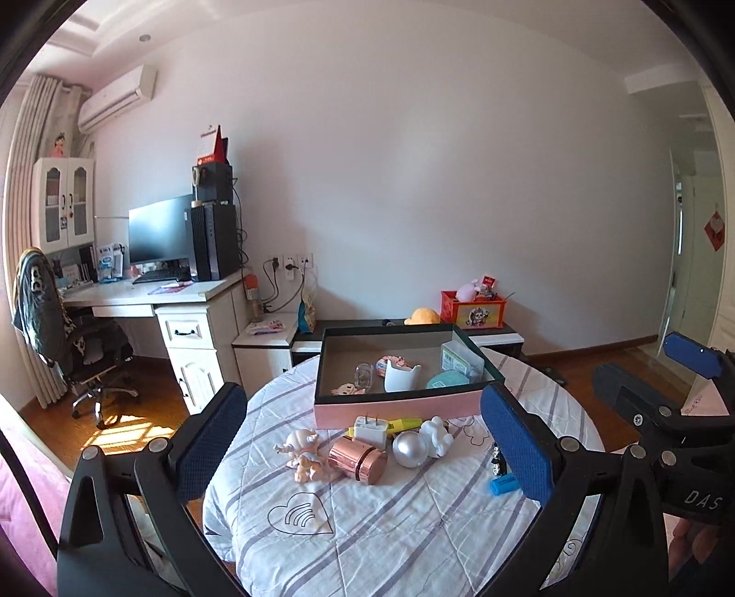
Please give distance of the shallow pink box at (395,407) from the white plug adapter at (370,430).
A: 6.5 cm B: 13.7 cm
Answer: A
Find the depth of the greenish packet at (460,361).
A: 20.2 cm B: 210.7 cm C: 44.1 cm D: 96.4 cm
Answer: C
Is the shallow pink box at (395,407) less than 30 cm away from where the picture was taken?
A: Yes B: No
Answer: B
